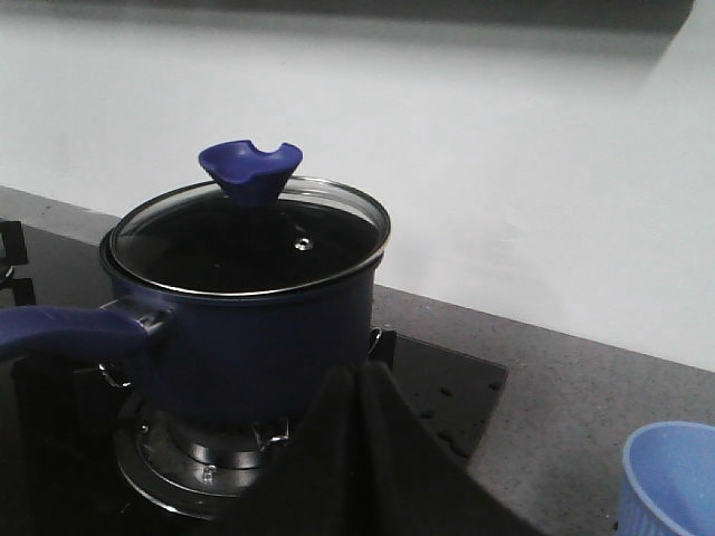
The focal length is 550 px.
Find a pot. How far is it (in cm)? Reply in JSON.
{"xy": [258, 336], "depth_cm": 27.9}
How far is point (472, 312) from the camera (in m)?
0.590
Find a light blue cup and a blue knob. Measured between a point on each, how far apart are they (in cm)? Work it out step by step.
Light blue cup: pixel (670, 481), depth ≈ 26.1 cm
Blue knob: pixel (251, 170), depth ≈ 32.7 cm
Difference in the image plane ≈ 26.5 cm
Depth difference = 32.7 − 26.1 = 6.6 cm
Total distance = √(difference in the image plane² + depth difference²) = √(26.5² + 6.6²) = 27.3 cm
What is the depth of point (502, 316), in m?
0.586
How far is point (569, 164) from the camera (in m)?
0.506
